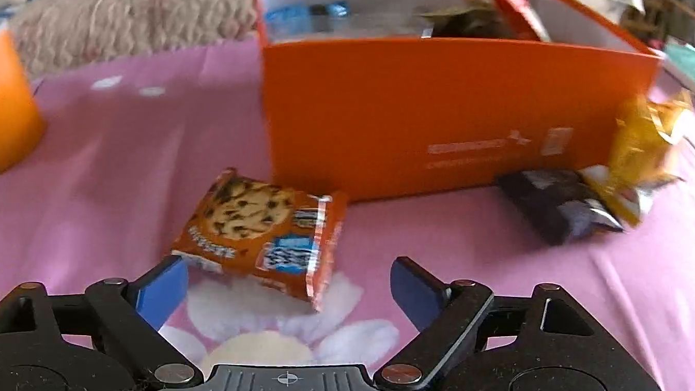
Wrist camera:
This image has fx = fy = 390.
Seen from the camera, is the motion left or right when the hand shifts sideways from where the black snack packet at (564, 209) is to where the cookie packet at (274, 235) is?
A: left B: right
A
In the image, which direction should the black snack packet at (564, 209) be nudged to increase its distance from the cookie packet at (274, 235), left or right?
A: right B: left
A
